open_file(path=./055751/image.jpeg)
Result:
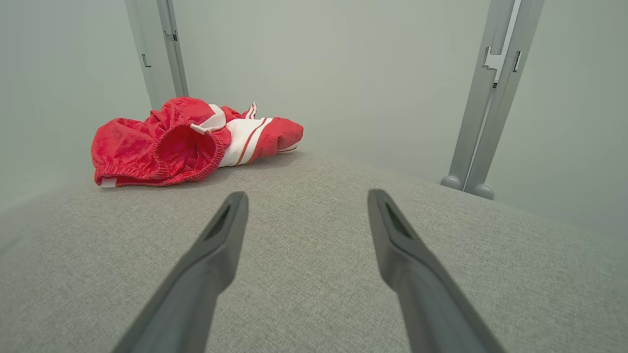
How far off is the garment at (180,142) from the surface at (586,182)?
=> 67.1 cm
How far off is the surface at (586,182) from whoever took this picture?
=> 54.3 cm
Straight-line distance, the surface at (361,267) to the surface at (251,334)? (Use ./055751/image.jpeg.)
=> 10.2 cm
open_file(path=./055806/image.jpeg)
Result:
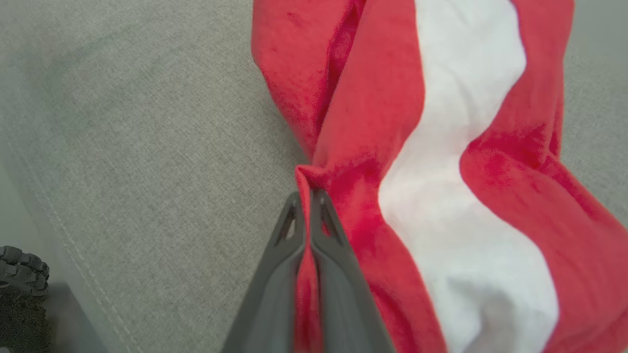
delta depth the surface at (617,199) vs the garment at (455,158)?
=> 5.6 cm
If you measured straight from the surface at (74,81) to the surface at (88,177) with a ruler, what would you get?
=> 8.8 cm
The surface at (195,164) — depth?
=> 17.9 cm
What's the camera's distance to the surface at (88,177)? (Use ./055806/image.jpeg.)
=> 17.7 cm
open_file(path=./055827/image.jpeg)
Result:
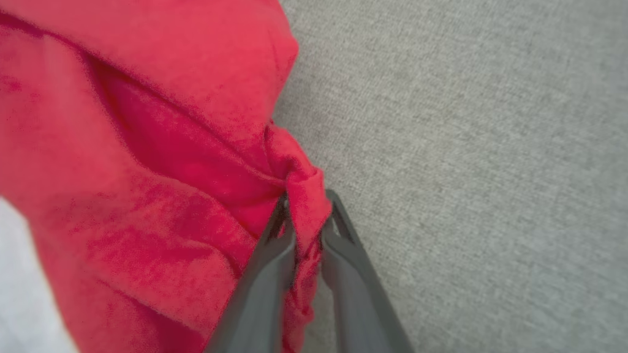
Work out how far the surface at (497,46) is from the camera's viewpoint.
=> 12.5 cm
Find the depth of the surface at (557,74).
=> 11.9 cm
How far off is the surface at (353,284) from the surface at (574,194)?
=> 8.9 cm
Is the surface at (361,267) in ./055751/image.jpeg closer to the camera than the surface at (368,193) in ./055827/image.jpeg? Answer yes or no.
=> no
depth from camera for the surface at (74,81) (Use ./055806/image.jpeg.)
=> 21.1 cm
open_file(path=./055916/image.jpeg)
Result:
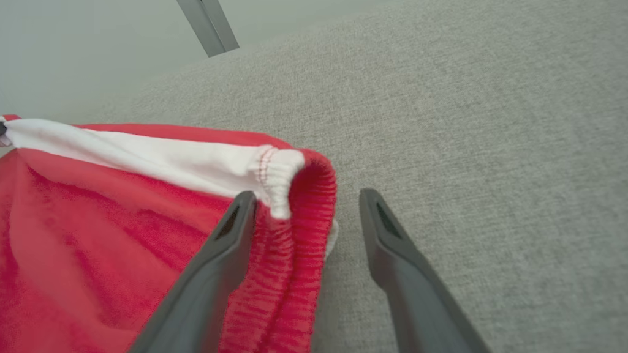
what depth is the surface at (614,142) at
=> 12.1 cm
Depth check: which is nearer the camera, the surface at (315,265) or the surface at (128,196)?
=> the surface at (315,265)
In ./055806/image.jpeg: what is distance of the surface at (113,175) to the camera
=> 17.7 cm
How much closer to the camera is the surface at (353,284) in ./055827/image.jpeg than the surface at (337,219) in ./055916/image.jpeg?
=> 6.0 cm
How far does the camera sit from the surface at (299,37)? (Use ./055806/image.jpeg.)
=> 13.7 cm
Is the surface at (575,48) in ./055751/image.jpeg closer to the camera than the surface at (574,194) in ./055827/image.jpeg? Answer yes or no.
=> no
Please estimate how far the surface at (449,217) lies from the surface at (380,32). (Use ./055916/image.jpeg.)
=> 16.7 cm
